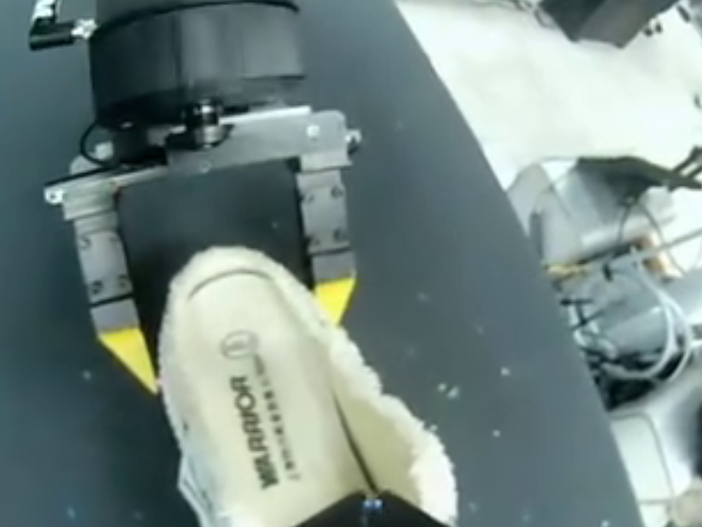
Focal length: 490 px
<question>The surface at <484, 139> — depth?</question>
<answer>139.2 cm</answer>
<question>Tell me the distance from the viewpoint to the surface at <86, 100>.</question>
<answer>27.7 cm</answer>
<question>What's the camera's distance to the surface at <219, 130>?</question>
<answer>15.9 cm</answer>
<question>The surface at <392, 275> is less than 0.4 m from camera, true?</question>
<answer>Yes</answer>
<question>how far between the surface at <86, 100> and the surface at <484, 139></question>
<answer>127.9 cm</answer>
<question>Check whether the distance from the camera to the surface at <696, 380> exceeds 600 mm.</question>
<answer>Yes</answer>
